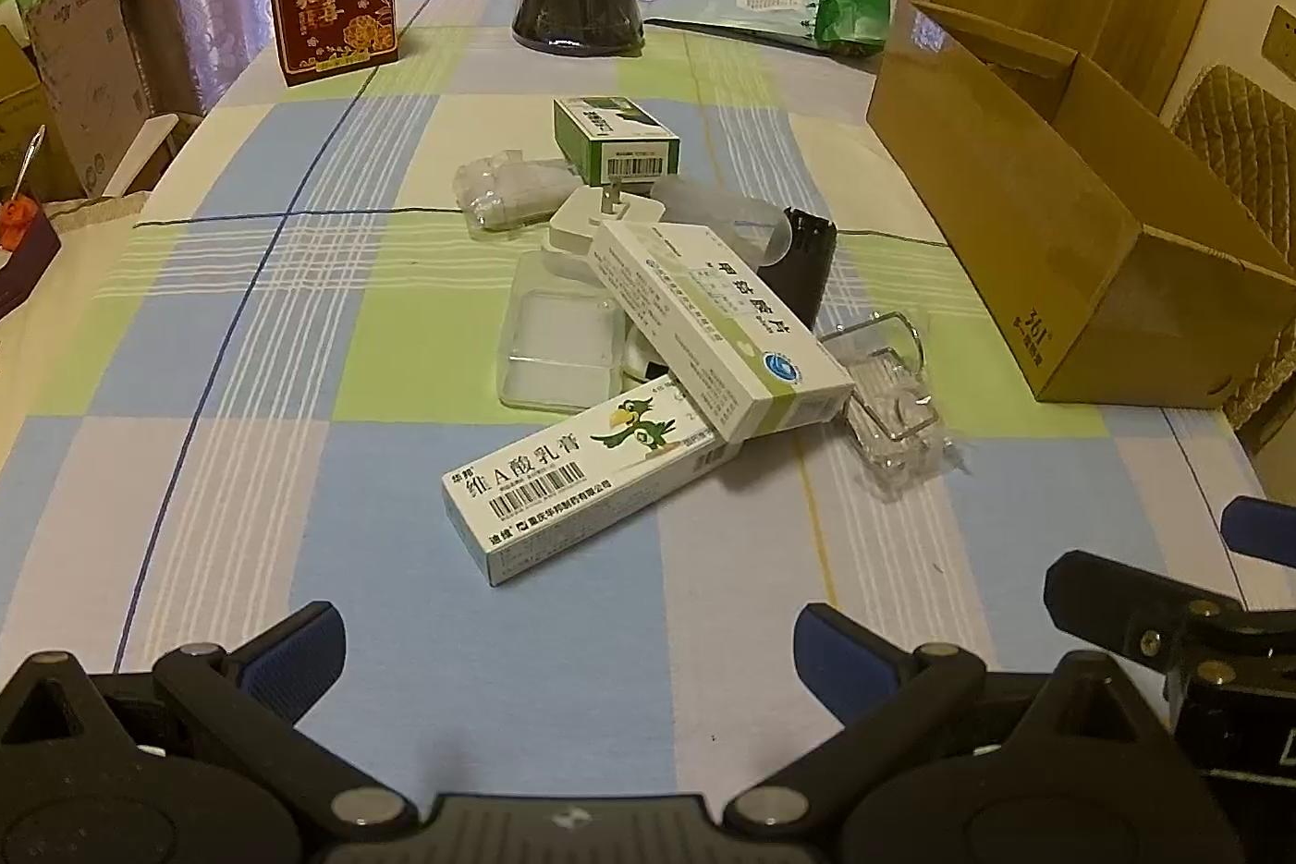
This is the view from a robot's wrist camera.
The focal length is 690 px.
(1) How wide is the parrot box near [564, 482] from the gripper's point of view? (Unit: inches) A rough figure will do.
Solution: 2 inches
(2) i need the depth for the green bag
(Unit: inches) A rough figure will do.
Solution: 23 inches
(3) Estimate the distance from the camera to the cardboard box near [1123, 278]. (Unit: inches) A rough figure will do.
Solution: 10 inches
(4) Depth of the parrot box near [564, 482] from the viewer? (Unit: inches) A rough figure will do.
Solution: 10 inches
